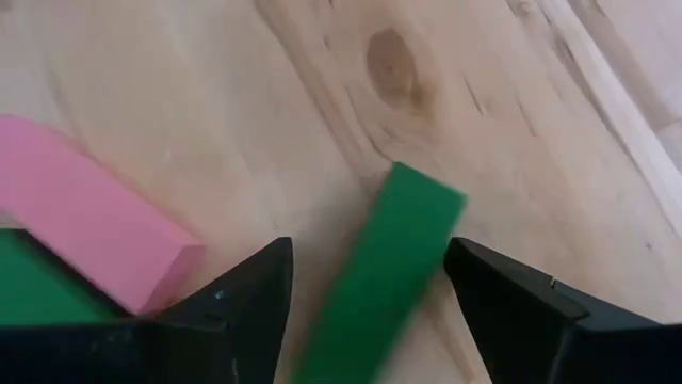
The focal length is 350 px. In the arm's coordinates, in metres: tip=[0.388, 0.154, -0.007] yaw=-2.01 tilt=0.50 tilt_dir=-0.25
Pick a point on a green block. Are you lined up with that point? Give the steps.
Green block: pixel (401, 245)
Spot straight below the gripper: (381, 250)
Error right in the image: about 0.006 m
Error up in the image: about 0.002 m
Image right, in the arm's axes = (cos(yaw), sin(yaw)) = (cos(-2.01), sin(-2.01)) = (-0.425, -0.905)
Image up, in the arm's axes = (-sin(yaw), cos(yaw)) = (0.905, -0.425)
Move = error right * image right + error up * image up = 0.006 * (-0.425, -0.905) + 0.002 * (0.905, -0.425) = (-0.001, -0.006) m
Goal = tip + move = (0.388, 0.154) + (-0.001, -0.006) = (0.387, 0.148) m
Distance to move = sqrt((-0.001)^2 + (-0.006)^2) = 0.006 m
Lined up (within 0.02 m)? 0.006 < 0.02, so yes
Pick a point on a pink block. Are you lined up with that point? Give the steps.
Pink block: pixel (102, 228)
Spot straight below the gripper: (381, 250)
Error right in the image: about -0.085 m
Error up in the image: about 0.007 m
Image right, in the arm's axes = (cos(yaw), sin(yaw)) = (cos(-2.01), sin(-2.01)) = (-0.425, -0.905)
Image up, in the arm's axes = (-sin(yaw), cos(yaw)) = (0.905, -0.425)
Move = error right * image right + error up * image up = -0.085 * (-0.425, -0.905) + 0.007 * (0.905, -0.425) = (0.042, 0.074) m
Goal = tip + move = (0.388, 0.154) + (0.042, 0.074) = (0.430, 0.228) m
Distance to move = sqrt(0.042^2 + 0.074^2) = 0.085 m
Lined up (within 0.02 m)? 0.085 >= 0.02, so no
